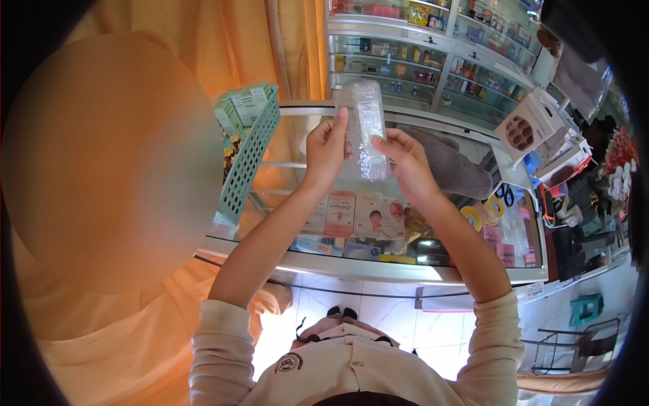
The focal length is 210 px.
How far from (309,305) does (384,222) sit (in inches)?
36.12

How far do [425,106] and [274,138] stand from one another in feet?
4.771

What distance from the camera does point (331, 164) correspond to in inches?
10.41

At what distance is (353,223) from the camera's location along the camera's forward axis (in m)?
0.521

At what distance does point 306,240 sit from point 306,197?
128 mm

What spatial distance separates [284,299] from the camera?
1.162m

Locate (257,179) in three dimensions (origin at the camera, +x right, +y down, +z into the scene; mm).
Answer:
(-345, -194, 955)

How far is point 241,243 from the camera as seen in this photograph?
262 mm

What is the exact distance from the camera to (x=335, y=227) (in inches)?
20.53

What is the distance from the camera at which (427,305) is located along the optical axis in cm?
103.7

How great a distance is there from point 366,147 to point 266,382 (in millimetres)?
336

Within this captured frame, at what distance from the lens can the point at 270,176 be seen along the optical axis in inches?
38.12

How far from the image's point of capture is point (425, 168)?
24.9 cm

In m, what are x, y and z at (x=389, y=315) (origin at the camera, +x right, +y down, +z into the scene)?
(0.386, 0.608, 1.174)

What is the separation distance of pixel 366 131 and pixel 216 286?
29.9 cm

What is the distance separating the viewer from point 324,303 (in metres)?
1.218

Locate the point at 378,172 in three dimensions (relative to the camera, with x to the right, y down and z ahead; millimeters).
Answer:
(70, -67, 286)
